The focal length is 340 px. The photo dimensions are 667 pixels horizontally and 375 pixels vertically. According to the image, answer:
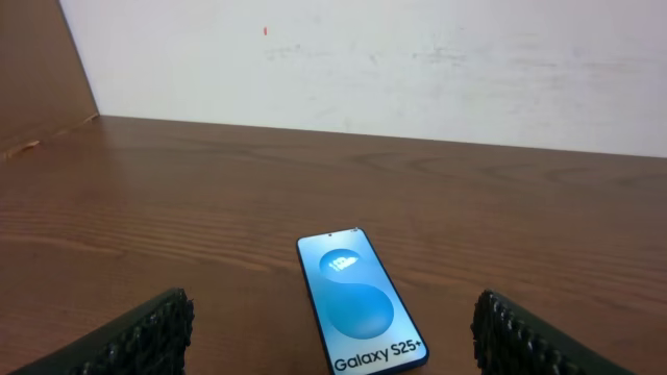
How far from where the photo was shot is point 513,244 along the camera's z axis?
14.59 inches

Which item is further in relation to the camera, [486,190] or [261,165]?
[261,165]

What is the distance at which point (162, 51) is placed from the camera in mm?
584

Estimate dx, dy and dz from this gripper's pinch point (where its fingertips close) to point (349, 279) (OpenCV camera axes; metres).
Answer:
(0.013, 0.050, 0.214)

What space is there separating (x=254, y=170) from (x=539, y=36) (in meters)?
0.469

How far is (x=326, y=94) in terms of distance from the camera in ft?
1.919

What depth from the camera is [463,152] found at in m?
0.564

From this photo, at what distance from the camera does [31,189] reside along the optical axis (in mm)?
437

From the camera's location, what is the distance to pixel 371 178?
48.2 cm

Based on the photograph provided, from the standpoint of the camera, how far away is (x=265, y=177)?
1.564 ft

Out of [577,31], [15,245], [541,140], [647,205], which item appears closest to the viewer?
[15,245]

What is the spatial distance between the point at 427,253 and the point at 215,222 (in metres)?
0.239

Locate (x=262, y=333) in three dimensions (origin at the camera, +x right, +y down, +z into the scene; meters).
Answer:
(-0.059, 0.116, 0.269)

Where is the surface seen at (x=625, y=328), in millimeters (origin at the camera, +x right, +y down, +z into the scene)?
(244, 119, 282)

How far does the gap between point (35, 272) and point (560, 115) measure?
0.724m

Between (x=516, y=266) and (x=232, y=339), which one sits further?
(x=516, y=266)

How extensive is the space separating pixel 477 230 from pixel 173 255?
33.1cm

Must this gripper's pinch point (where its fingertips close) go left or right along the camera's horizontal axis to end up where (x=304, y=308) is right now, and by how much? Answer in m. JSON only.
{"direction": "left", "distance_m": 0.026}

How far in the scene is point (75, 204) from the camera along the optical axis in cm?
41.0

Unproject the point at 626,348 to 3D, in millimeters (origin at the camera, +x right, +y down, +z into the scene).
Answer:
(231, 127, 266)

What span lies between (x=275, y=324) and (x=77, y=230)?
26.1cm

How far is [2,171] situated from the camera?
0.471 meters

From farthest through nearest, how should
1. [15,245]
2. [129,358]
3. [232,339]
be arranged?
[15,245]
[232,339]
[129,358]

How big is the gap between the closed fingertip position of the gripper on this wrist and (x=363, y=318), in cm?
19.5

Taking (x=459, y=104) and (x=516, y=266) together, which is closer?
(x=516, y=266)

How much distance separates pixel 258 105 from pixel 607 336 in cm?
56.2

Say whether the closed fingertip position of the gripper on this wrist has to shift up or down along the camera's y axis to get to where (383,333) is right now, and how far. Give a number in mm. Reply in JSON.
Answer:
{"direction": "down", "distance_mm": 80}
